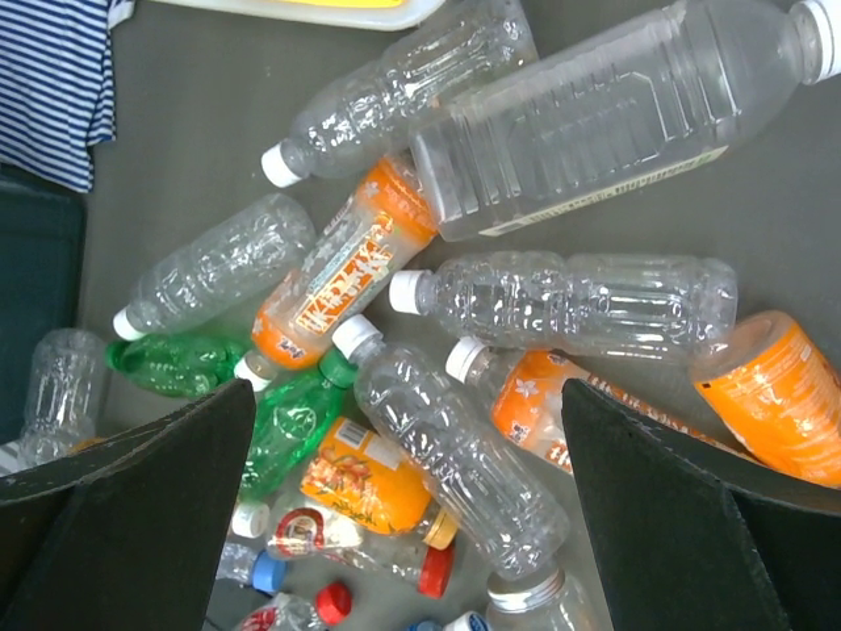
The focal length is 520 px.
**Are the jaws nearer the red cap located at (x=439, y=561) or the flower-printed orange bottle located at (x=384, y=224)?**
The flower-printed orange bottle.

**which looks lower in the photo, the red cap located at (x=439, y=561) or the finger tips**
The red cap located at (x=439, y=561).

